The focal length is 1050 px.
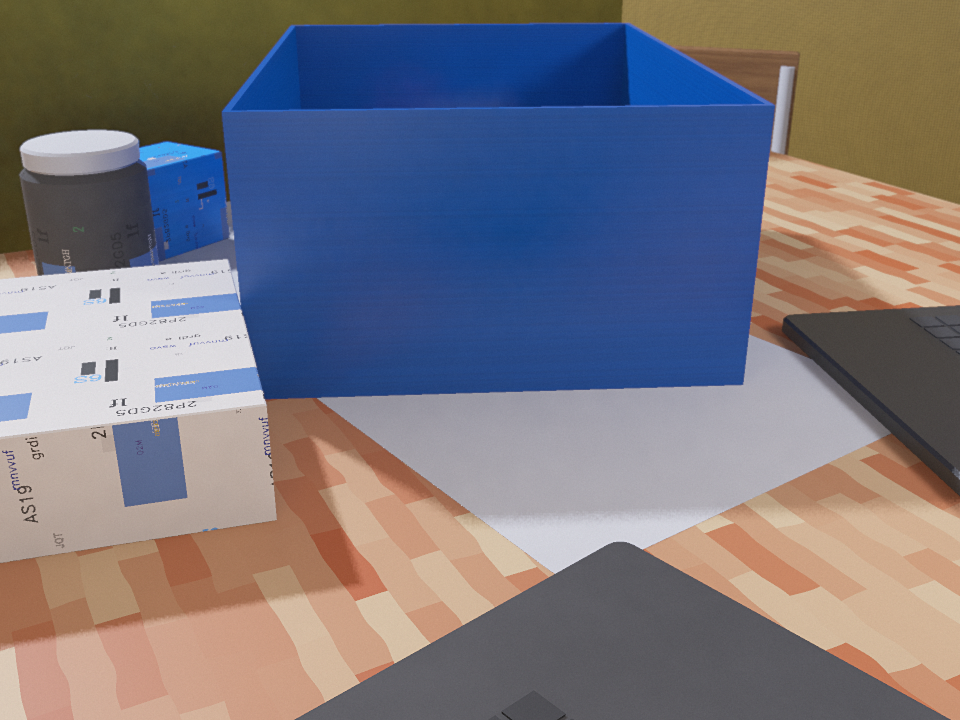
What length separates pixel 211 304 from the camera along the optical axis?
599 millimetres

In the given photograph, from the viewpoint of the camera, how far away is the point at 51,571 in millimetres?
470

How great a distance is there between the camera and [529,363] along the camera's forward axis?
63.2 centimetres

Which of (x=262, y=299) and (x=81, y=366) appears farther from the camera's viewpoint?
(x=262, y=299)

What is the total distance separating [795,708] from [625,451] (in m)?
0.213

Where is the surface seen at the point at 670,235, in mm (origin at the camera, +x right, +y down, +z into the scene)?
(109, -72, 606)

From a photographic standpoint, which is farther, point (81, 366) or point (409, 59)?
point (409, 59)

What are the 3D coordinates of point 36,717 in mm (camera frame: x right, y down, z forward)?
(-163, 131, 387)

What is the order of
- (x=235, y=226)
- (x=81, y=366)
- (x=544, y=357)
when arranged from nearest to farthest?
1. (x=81, y=366)
2. (x=235, y=226)
3. (x=544, y=357)

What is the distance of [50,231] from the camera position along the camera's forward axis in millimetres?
720

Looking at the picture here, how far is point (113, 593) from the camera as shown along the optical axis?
0.455 m

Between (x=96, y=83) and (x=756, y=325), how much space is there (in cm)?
81.2

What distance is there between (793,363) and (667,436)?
0.139 m

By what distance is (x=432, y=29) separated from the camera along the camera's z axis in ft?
3.052

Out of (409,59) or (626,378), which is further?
(409,59)

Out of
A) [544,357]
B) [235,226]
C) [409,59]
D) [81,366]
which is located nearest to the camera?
[81,366]

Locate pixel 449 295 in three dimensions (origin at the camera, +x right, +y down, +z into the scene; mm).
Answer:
(-18, -37, 611)

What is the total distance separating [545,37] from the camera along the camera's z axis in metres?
0.940

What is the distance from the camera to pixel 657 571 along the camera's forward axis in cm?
45.0

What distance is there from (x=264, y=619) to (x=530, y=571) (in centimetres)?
11.7

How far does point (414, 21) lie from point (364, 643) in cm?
105.0

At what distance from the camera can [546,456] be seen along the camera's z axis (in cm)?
56.6

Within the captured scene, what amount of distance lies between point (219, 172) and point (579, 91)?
33.0 cm
